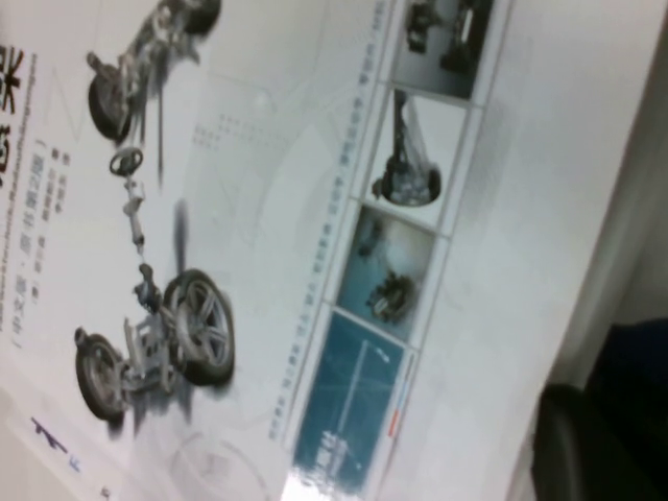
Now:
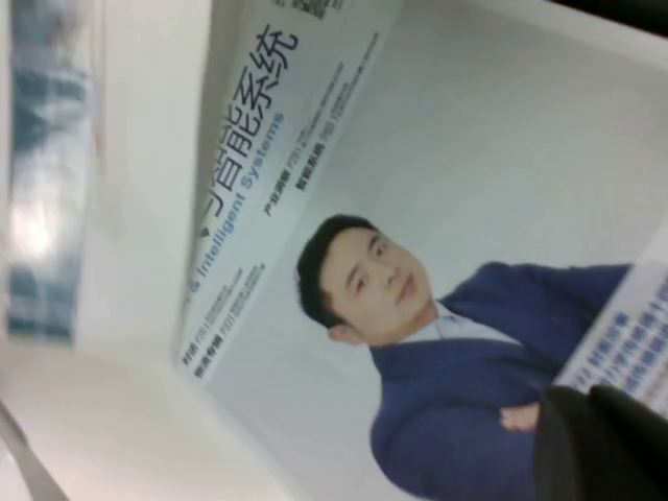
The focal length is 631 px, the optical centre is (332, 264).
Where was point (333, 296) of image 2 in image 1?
hidden
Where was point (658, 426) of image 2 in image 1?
on the gripper
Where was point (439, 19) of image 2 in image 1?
out of view
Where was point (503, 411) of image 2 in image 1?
out of view
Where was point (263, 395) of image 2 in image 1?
out of view
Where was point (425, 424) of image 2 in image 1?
out of view
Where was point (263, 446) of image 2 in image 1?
out of view
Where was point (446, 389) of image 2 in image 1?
out of view
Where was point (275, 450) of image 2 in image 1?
out of view
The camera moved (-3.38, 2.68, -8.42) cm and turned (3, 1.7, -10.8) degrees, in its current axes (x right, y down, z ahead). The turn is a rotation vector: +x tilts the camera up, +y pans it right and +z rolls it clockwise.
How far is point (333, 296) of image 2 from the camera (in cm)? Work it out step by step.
Same point in image 1: hidden, so can't triangulate
Depth ≈ 27.8 cm
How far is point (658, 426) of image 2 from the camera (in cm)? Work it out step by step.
Same point in image 1: it moves with the camera, so can't triangulate
Depth ≈ 9.9 cm
